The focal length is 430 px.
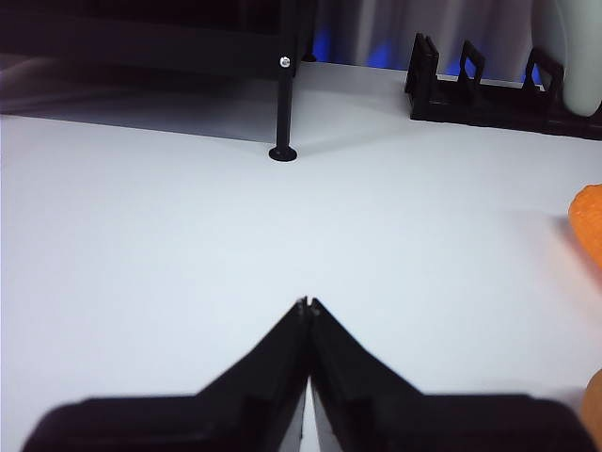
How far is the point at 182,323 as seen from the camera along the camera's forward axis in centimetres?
25.9

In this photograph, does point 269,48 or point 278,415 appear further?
point 269,48

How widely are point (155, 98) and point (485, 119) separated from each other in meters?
0.412

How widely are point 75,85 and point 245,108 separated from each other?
0.227m

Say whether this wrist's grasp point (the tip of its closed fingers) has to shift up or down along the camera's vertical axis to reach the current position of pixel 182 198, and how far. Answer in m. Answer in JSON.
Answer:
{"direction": "up", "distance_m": 0.051}

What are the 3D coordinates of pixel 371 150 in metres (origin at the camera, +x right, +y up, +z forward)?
(0.068, 0.083, 0.464)

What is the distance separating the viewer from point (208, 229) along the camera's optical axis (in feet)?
1.097

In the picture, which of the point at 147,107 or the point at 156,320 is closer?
the point at 156,320

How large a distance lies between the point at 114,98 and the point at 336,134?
27.8 centimetres

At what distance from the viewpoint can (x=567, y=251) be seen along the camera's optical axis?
343mm

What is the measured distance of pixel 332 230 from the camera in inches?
13.56

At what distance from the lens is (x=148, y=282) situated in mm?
284

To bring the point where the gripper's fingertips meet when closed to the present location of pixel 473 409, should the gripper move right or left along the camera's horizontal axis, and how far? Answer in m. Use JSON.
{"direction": "right", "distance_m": 0.021}

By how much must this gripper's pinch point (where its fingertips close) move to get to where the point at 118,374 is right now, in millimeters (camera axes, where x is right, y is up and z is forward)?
(-101, -52, 97)

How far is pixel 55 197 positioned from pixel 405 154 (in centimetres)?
33.6

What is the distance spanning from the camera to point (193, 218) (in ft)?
1.130

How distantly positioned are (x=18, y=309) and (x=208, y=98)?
364mm

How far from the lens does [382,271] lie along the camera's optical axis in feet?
1.013

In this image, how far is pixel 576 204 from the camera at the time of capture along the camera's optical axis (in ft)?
1.103

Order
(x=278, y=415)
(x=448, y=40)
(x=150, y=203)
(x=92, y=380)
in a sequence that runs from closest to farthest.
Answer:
(x=278, y=415)
(x=92, y=380)
(x=150, y=203)
(x=448, y=40)

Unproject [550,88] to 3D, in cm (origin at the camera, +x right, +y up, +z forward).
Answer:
(29.4, 16.8, 52.0)

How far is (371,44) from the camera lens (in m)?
0.722

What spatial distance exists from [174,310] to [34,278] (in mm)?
99

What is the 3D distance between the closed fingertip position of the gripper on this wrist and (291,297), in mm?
152

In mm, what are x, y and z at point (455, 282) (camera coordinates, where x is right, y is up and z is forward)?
(105, -40, 304)

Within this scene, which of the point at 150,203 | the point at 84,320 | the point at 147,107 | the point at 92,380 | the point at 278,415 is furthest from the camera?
the point at 147,107

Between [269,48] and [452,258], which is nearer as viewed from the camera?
[452,258]
